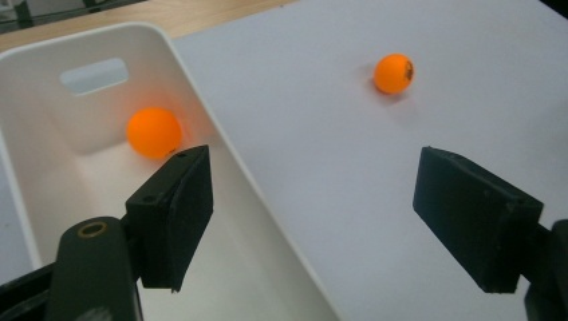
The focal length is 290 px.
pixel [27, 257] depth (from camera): 20.2 centimetres
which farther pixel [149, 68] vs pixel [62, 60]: Pixel [149, 68]
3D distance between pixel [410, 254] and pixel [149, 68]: 25.1 centimetres
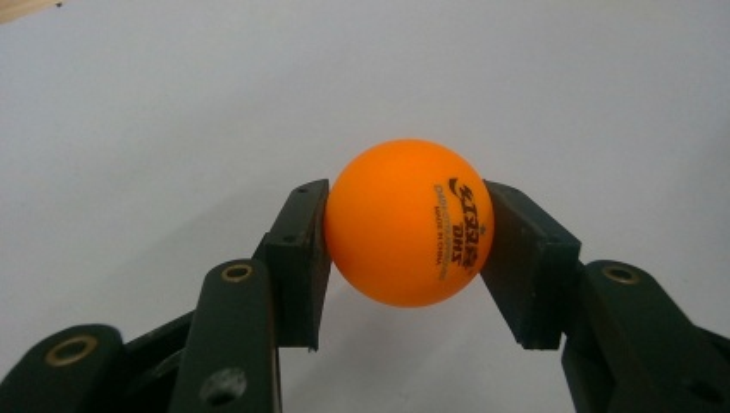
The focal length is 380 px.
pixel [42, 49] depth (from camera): 17.9 centimetres
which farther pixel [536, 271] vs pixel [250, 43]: Pixel [250, 43]
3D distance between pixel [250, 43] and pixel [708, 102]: 26.7 centimetres
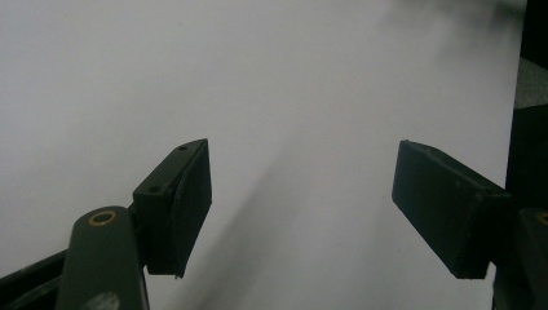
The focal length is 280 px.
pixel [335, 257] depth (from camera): 14.3 centimetres
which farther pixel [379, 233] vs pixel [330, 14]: Pixel [330, 14]
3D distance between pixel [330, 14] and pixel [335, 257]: 20.0 centimetres
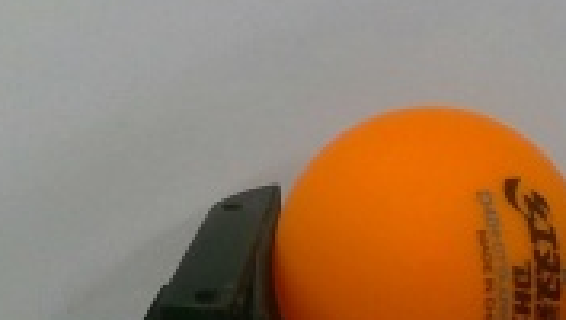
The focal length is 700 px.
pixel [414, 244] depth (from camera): 7.6 centimetres
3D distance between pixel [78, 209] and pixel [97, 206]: 0.3 centimetres
